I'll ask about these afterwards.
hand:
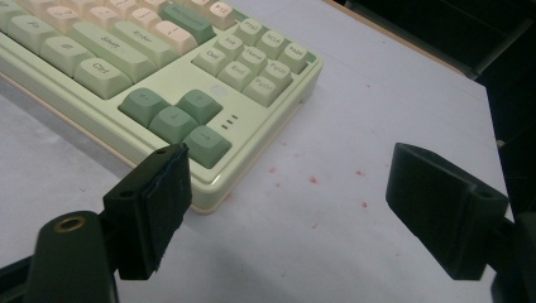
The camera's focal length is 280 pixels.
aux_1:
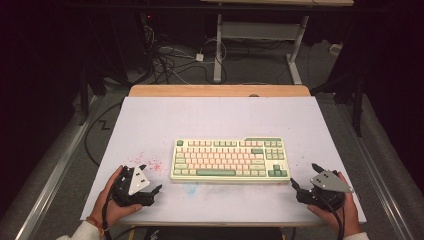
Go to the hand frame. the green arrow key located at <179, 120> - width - 1.7 centimeters
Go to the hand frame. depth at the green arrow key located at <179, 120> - 13.5 centimeters
